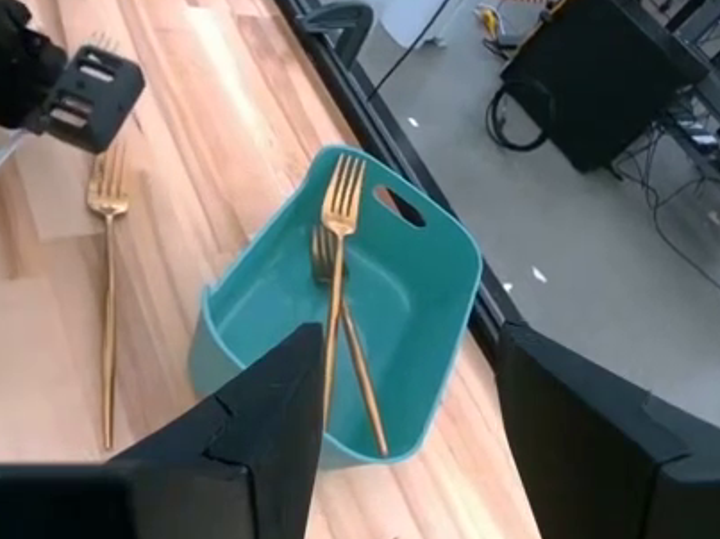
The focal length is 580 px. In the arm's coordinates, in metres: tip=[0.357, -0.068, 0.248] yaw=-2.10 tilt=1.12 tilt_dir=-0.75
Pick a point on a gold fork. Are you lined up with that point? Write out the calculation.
Gold fork: pixel (343, 306)
Going straight down, the gripper lands: below the image
Gap right in the image ≈ 0.074 m
Gap up in the image ≈ 0.170 m
Image right, in the arm's axes = (cos(yaw), sin(yaw)) = (cos(-2.10), sin(-2.10)) = (-0.505, -0.863)
Image up, in the arm's axes = (-sin(yaw), cos(yaw)) = (0.863, -0.505)
Move = gap right · image right + gap up · image up = 0.074 · (-0.505, -0.863) + 0.170 · (0.863, -0.505) = (0.109, -0.150) m
Target = tip + move = (0.357, -0.068) + (0.109, -0.150) = (0.466, -0.218) m
Distance to move = √(0.109² + (-0.150)²) = 0.185 m
Lined up (within 0.02 m)? 0.185 ≥ 0.02, so no
